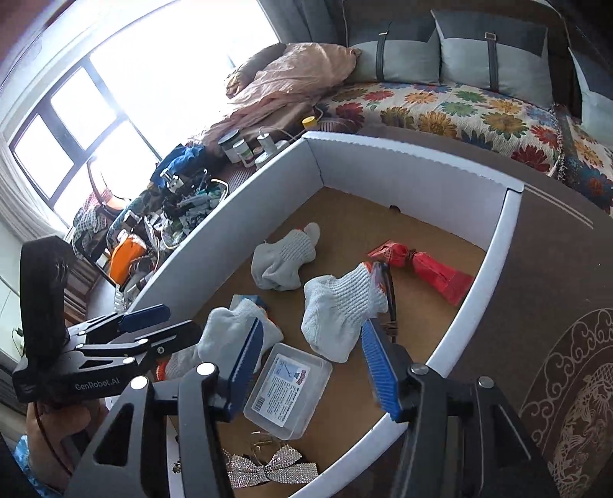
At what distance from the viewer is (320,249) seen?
0.32 meters

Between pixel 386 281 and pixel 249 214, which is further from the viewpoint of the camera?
pixel 249 214

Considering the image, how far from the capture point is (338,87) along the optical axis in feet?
3.33

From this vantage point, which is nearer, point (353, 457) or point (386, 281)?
point (353, 457)

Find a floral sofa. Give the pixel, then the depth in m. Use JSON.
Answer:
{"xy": [460, 111], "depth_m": 0.537}

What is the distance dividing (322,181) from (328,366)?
303mm

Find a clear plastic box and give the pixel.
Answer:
(287, 387)

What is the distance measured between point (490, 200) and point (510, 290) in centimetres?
10.6

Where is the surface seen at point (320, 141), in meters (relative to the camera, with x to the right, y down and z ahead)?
(0.015, -0.177, 0.313)

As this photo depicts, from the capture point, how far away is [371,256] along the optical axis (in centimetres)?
26.7

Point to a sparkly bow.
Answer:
[268, 467]

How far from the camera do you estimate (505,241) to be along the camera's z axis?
0.13 meters

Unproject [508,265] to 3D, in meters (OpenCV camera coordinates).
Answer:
(0.238, 0.003, 0.209)

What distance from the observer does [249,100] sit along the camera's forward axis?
870 millimetres

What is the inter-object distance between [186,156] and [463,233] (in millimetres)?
948

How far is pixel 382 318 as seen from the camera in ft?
0.75

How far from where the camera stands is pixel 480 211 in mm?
198

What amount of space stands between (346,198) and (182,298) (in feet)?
0.98

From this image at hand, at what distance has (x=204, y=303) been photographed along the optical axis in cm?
34.4

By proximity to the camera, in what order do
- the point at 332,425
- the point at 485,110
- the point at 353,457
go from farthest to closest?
the point at 485,110, the point at 332,425, the point at 353,457
